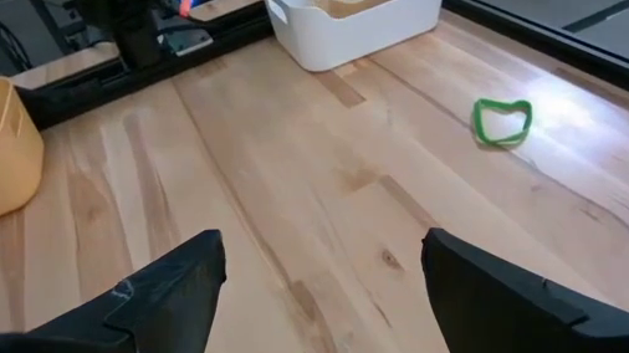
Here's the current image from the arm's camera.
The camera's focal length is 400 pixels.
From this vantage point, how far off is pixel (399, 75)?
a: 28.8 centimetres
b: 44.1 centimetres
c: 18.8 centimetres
b

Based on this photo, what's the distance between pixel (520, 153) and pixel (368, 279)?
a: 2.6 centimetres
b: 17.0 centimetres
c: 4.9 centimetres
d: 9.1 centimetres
b

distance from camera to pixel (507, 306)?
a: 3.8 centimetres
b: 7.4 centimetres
b

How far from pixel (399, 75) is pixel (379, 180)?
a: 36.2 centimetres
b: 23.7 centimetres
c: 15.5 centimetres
c

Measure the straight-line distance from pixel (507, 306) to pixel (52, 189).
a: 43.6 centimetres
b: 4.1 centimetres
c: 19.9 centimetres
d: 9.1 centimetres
a

